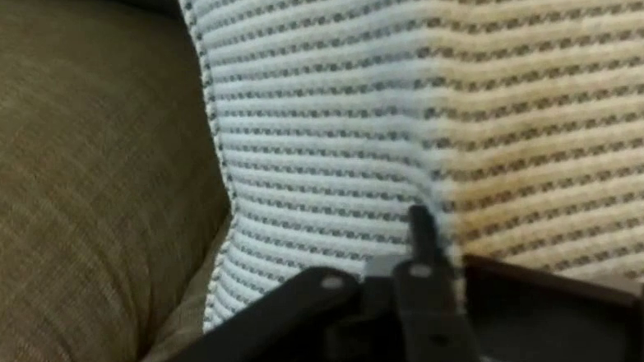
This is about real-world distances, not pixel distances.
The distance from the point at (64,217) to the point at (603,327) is 51.1 cm.
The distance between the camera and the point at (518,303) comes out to 10.5 cm.
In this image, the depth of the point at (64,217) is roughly 53.0 cm.
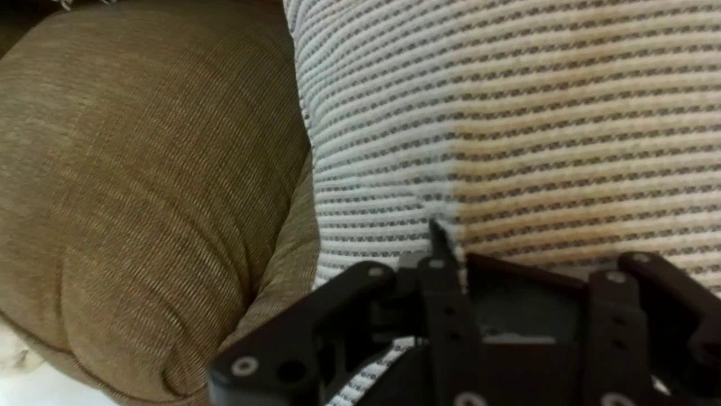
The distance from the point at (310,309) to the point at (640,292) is 9.5 cm.
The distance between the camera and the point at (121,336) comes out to 38.8 cm.
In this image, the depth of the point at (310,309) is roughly 10.2 cm.
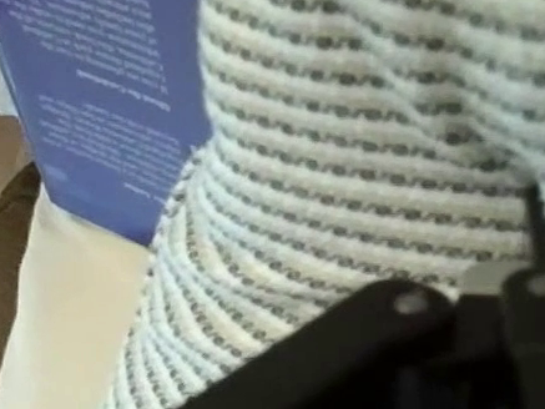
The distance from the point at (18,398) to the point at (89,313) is 7.8 cm.
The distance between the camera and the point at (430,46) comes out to 13.6 cm.
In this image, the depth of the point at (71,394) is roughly 48.0 cm.
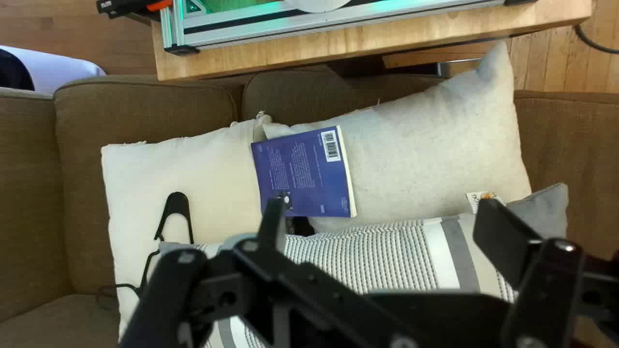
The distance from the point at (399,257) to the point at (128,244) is 57.1 cm.
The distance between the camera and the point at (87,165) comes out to 98.0 cm.
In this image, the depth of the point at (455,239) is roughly 47.9 cm.
